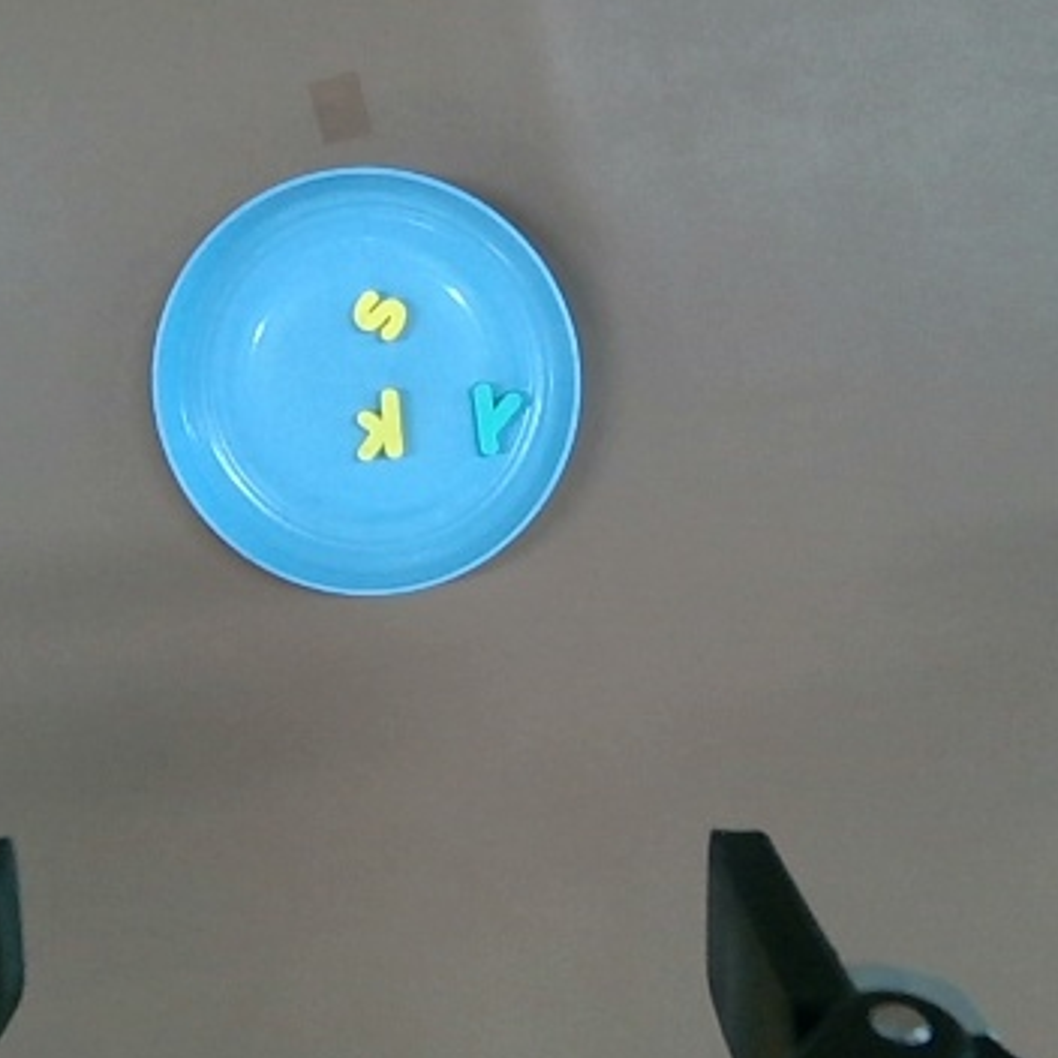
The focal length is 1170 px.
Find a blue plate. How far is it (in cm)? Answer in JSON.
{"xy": [362, 299], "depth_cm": 55.1}
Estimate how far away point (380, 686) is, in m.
0.575
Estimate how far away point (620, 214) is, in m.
0.549
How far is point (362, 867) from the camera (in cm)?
58.5
